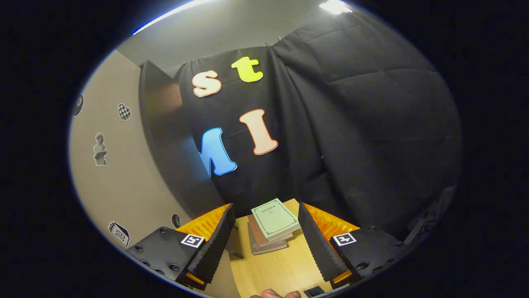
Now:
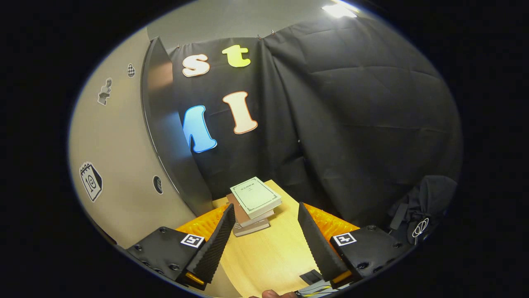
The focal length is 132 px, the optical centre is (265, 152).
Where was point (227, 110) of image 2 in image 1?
[244, 131]
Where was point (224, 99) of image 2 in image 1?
[240, 119]
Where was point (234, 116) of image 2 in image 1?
[253, 137]
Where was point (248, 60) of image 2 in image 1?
[260, 73]
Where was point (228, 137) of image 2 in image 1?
[248, 158]
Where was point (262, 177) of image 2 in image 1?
[284, 196]
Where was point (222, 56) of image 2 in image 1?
[232, 71]
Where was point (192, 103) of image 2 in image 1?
[208, 126]
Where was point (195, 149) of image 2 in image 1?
[215, 172]
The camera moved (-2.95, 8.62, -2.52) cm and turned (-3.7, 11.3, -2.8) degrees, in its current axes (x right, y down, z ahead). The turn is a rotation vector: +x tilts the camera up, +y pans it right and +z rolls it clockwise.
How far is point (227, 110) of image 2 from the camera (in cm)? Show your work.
Match in image 1: (244, 131)
Lens distortion: too large to triangulate
Depth ≈ 78.4 cm
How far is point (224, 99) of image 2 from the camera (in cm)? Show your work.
Match in image 1: (240, 119)
Lens distortion: too large to triangulate
Depth ≈ 76.3 cm
